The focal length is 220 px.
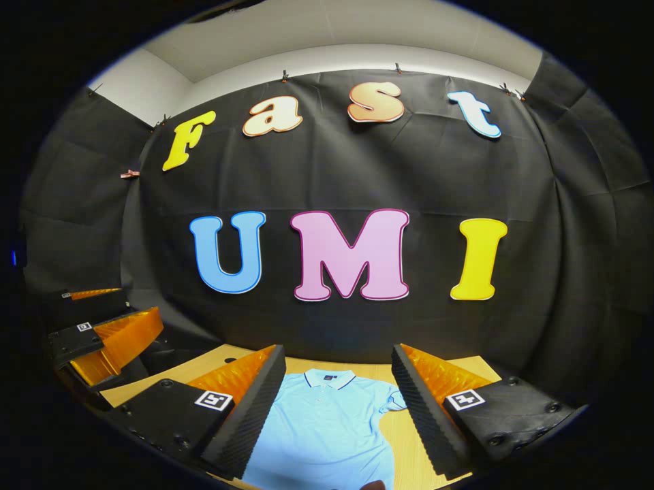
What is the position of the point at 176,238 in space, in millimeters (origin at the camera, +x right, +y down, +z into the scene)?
(-566, -32, 676)

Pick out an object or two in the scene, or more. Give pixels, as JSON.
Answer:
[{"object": "shirt", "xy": [326, 429]}]

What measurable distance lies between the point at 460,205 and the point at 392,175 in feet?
0.775

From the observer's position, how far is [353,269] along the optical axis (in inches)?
24.93

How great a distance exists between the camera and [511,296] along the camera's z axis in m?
0.548

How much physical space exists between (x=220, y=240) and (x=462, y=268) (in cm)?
78.6

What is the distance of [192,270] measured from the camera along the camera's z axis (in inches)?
26.93

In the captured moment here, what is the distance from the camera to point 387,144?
0.592 meters

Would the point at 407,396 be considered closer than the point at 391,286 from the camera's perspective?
Yes

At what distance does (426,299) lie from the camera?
61.6cm

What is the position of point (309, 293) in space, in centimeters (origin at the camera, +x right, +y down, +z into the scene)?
(-5.4, 17.0, 65.9)

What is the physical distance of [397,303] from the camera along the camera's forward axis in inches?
24.87

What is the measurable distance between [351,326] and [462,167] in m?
0.690

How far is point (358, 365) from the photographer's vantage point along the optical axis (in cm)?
68.4

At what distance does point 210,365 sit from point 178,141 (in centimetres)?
98.1

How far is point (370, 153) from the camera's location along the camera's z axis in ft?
1.983
